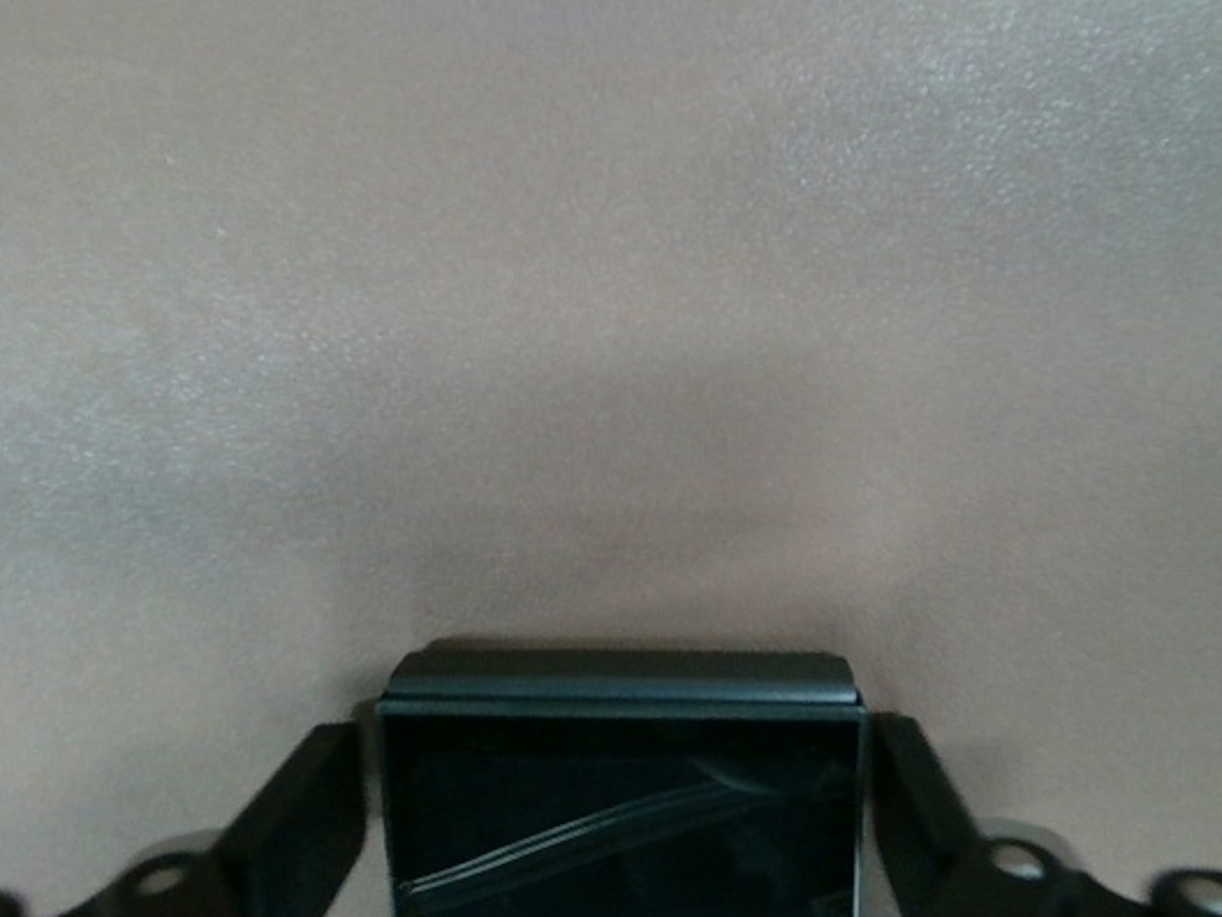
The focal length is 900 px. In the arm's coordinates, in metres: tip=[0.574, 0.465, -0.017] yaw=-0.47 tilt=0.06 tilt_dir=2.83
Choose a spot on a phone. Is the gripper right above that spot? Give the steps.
Phone: at (616, 816)
Where the gripper would land: (617, 739)
Gap right in the image ≈ 0.004 m
Gap up in the image ≈ 0.006 m (measured in the arm's xy plane; from this camera angle, the point appears below the landing spot)
Image right, in the arm's axes = (cos(yaw), sin(yaw)) = (cos(-0.47), sin(-0.47)) = (0.892, -0.453)
Image up, in the arm's axes = (-sin(yaw), cos(yaw)) = (0.453, 0.892)
Move = gap right × image right + gap up × image up = 0.004 × (0.892, -0.453) + 0.006 × (0.453, 0.892) = (0.006, 0.004) m
Target = tip + move = (0.574, 0.465) + (0.006, 0.004) = (0.580, 0.469) m
Distance to move = √(0.006² + 0.004²) = 0.007 m
Lined up (within 0.02 m)? 0.007 < 0.02, so yes
